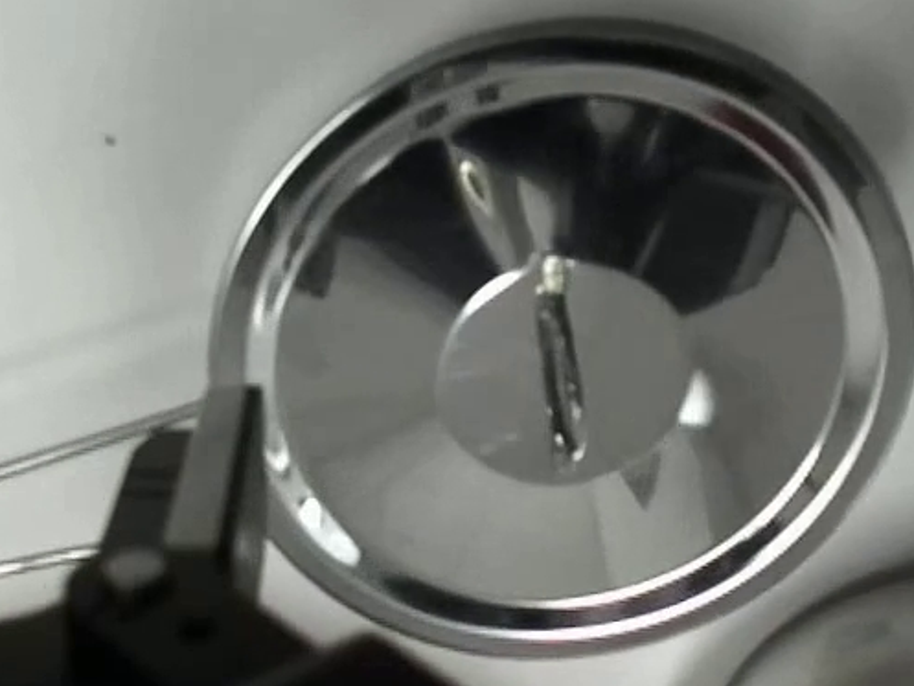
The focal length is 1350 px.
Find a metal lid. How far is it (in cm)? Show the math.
Position in the image: (569, 319)
Edge pixels: (460, 46), (677, 621)
Size in pixels = √((677 - 460)² + (621 - 46)²) = 615 px
Actual size ≈ 9.4 cm
Depth = focal length × actual size / size in pixels = 1350 × 9.4 / 615 = 20.6 cm
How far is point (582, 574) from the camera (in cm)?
20.4
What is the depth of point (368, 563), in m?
0.20
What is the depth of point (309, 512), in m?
0.20
